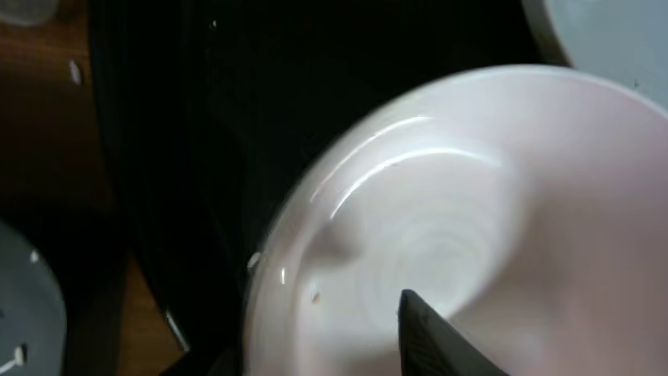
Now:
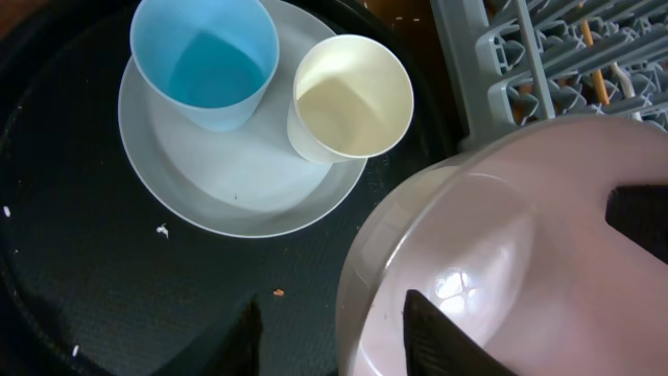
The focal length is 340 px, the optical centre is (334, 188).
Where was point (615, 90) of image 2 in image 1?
out of view
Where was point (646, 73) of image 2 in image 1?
out of view
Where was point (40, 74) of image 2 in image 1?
out of view
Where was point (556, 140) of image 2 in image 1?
moved
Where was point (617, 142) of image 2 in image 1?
moved
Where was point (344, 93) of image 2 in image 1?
out of view
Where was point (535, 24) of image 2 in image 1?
out of view
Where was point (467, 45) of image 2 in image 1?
out of view
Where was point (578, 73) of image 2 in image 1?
out of view
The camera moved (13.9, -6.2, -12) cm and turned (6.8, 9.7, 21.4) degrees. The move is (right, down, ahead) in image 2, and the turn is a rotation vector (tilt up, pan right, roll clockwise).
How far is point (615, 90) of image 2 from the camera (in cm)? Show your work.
In image 1: out of view, so can't triangulate
Depth ≈ 35.4 cm
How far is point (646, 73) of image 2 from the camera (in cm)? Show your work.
In image 1: out of view, so can't triangulate
Depth ≈ 37.7 cm
